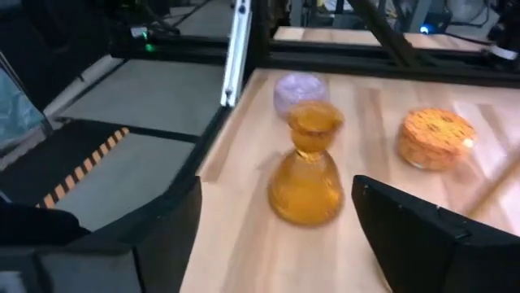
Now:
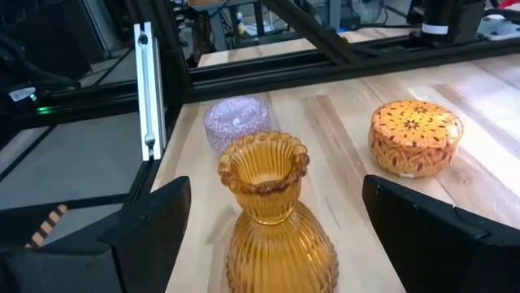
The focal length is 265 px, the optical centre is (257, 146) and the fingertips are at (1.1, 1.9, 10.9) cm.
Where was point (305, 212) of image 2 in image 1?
[331, 164]
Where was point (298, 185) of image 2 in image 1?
[331, 139]
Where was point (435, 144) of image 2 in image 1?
[447, 148]
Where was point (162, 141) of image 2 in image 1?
[237, 93]
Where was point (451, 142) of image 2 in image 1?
[461, 150]
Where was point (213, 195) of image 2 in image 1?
[267, 140]
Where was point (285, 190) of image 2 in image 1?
[323, 138]
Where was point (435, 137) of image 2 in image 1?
[448, 143]
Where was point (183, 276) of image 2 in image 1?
[238, 184]
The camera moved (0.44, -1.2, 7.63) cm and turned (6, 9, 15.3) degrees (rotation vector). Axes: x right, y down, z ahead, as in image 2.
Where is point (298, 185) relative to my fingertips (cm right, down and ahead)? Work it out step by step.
Match in image 1: (331, 139)
Lens distortion: small
Corrected for the turn = (331, 139) rotated by (-6, -9, -15.3) degrees = (287, 153)
Disparity in y = 153 − 185 = -32 px
Pixels from centre = 153 − 146 = 7 px
Depth = (focal length × move down − pixels from centre × move ahead) / disparity = (265 × (-1.2) − 7 × 7.63) / (-32) = (-318 − 53.41) / (-32) = -371.41 / (-32) = 11.6 cm
Right of the camera = (x − centre x) × depth / focal length = (298 − 257) × 11.6 / 265 = 1.8 cm
Down from the camera = (y − centre y) × depth / focal length = (185 − 146) × 11.6 / 265 = 1.7 cm
From the fingertips = (right, down, depth) − fingertips = (1.8, 1.7, 11.6) − (1.1, 1.9, 10.9) = (0.7, -0.2, 0.7) cm
Would the fingertips close on that exact spot? maybe
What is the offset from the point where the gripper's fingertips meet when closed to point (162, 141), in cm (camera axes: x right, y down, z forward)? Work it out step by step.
Match in image 1: (237, 93)
Lens distortion: small
Corrected for the turn = (237, 93) rotated by (-6, -9, -15.3) degrees = (185, 133)
Disparity in x = 185 − 162 = 23 px
Pixels from centre = 185 − 257 = -72 px
Depth = (focal length × move right − pixels from centre × move ahead) / disparity = (265 × 0.44 − (-72) × 7.63) / 23 = (116.6 − (-549.36)) / 23 = 665.96 / 23 = 29.0 cm
Right of the camera ≈ -10.6 cm
Down from the camera ≈ -0.6 cm
From the fingertips = (right, down, depth) − fingertips = (-10.6, -0.6, 29.0) − (1.1, 1.9, 10.9) = (-11.7, -2.5, 18.1) cm
Would the fingertips close on that exact spot? no
